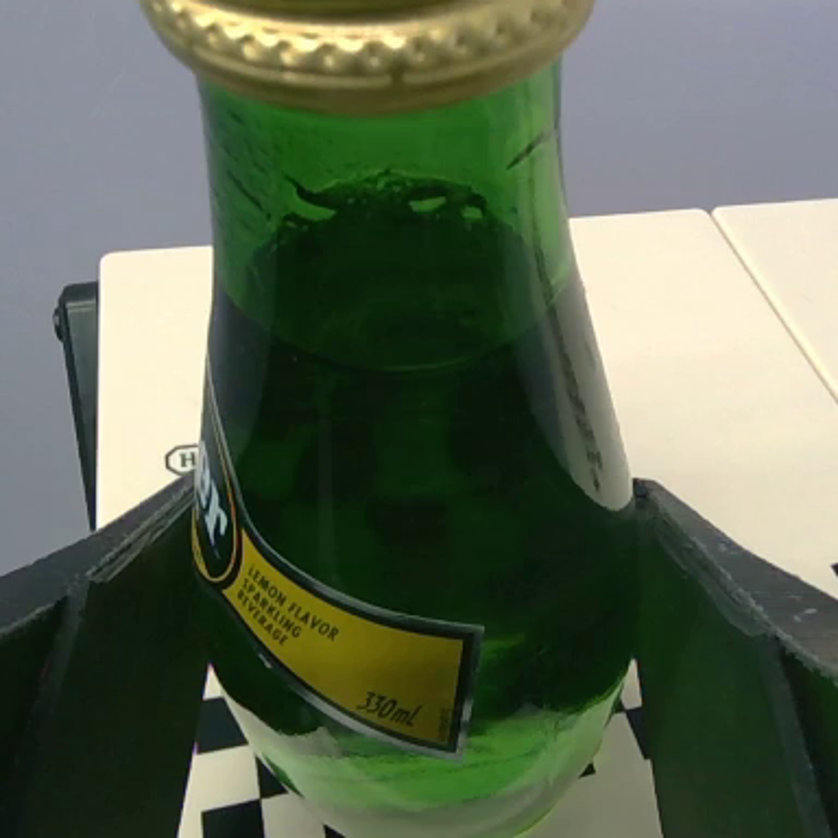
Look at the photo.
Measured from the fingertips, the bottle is 4.8 cm away.
